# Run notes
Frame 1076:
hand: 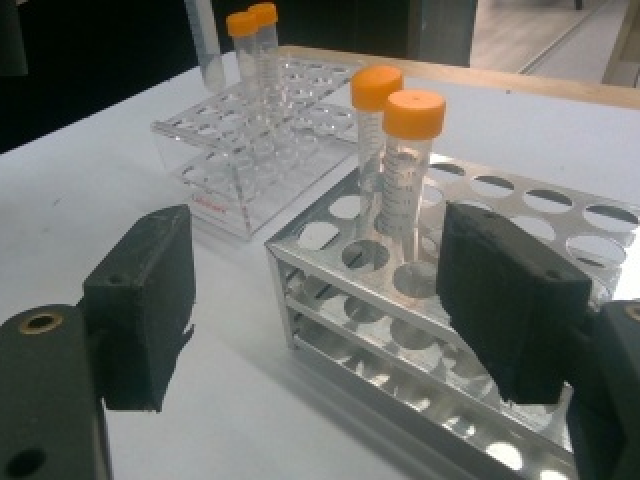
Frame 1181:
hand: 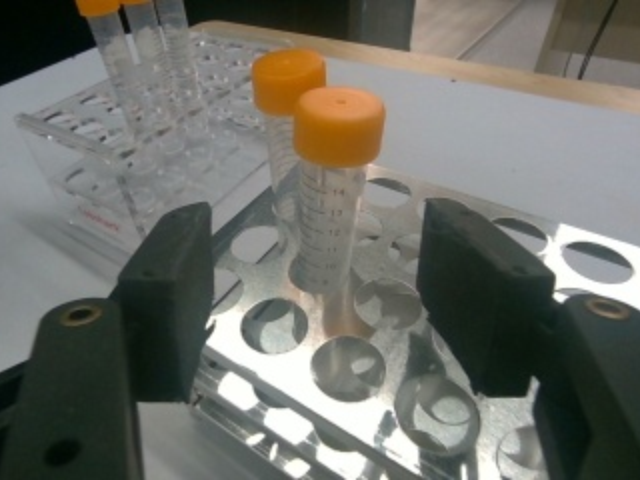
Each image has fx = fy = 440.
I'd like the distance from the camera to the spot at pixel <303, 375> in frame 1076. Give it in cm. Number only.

22.0

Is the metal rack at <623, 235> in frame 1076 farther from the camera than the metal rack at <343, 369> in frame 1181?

yes

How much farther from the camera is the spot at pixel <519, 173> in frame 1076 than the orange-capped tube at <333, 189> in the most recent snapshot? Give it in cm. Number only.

23.5

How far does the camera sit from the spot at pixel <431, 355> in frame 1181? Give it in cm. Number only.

11.3

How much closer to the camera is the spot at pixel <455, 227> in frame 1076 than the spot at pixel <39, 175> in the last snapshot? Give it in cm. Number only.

20.7

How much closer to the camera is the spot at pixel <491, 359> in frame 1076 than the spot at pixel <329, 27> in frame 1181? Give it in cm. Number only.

133.6

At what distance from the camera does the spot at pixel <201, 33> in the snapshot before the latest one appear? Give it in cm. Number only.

28.1

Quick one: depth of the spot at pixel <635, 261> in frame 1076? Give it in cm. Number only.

16.1

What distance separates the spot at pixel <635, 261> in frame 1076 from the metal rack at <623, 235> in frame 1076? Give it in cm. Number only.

1.5

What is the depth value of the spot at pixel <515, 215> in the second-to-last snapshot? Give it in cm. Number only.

18.6

